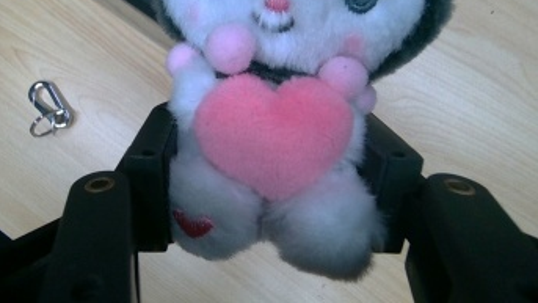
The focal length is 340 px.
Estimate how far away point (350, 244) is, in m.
0.065
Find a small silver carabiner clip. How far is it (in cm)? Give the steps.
Position in the image: (58, 115)
Edges: (49, 81), (52, 132)
Size in pixels = sqrt((52 - 49)^2 + (132 - 81)^2) = 51 px
Actual size: about 4.4 cm
Depth = focal length * actual size / size in pixels = 340 * 4.4 / 51 = 29.3 cm
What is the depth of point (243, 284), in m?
0.280
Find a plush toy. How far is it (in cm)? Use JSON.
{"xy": [300, 8], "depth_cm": 5.8}
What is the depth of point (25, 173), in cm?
30.1
